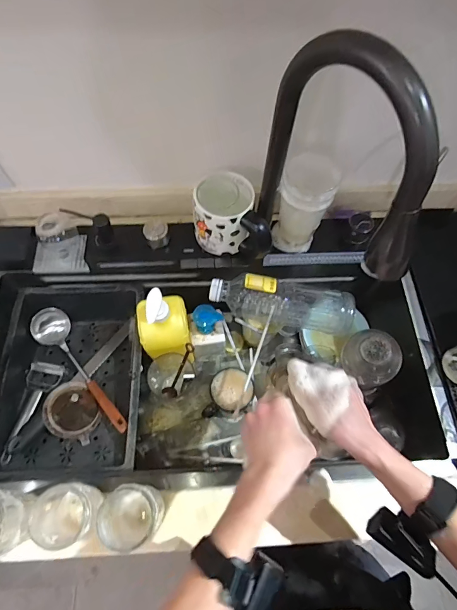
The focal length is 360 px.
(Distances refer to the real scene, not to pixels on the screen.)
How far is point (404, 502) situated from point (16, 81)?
3.283 feet

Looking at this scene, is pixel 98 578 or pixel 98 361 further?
pixel 98 578

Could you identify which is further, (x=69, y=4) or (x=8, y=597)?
(x=8, y=597)

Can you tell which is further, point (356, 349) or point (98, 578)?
point (98, 578)

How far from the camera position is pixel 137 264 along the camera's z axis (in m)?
0.659

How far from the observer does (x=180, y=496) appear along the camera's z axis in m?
0.512

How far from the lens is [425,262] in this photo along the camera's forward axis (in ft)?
2.145

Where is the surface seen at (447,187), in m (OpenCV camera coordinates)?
(0.422, -0.227, 0.694)

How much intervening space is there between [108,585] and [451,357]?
1.183 meters

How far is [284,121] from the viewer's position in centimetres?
43.8

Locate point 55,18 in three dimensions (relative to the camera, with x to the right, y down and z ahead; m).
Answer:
(-0.359, -0.595, 0.747)

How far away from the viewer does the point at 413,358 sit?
0.642m

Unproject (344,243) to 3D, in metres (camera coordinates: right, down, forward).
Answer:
(0.224, -0.119, 0.693)

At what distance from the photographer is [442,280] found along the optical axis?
2.125ft

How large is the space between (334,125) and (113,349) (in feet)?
1.846

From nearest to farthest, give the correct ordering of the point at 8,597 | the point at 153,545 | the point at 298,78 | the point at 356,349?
the point at 298,78 → the point at 153,545 → the point at 356,349 → the point at 8,597

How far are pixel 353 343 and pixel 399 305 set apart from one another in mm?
176

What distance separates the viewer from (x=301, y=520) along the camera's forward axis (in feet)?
1.633

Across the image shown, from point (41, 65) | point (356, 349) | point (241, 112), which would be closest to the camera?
point (356, 349)

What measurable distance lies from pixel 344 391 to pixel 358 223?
32.5 cm

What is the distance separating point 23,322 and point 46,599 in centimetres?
93.0

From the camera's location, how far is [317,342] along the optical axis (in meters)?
0.791

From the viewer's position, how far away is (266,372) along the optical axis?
31.24 inches
